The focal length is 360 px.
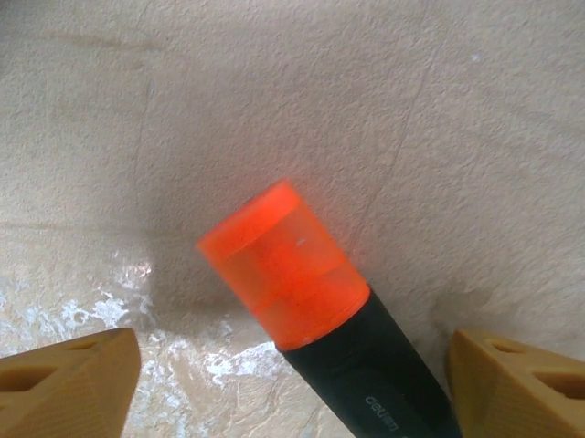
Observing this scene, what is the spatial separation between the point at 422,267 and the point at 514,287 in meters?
0.022

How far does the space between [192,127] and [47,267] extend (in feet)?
0.193

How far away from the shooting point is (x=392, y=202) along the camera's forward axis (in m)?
0.082

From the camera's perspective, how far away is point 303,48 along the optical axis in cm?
7.4

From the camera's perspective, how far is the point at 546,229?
0.262 ft

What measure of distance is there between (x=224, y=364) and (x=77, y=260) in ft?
0.162

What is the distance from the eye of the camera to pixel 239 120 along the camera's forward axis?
0.262 feet

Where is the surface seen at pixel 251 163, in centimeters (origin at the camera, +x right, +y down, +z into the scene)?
(-1.0, -1.2, 8.2)

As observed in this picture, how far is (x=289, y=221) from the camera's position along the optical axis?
0.254 ft

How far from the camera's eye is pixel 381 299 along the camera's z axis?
0.090 metres

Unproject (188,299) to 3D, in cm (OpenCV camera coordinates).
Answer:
(-2.8, 2.2, 9.6)

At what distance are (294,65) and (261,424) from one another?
0.328 feet

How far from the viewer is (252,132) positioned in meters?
0.080

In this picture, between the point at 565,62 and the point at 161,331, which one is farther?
the point at 161,331

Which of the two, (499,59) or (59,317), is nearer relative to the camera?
(499,59)

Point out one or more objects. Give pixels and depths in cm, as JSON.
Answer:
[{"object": "orange highlighter", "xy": [283, 274], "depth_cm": 7.7}]

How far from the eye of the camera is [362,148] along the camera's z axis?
0.259 feet
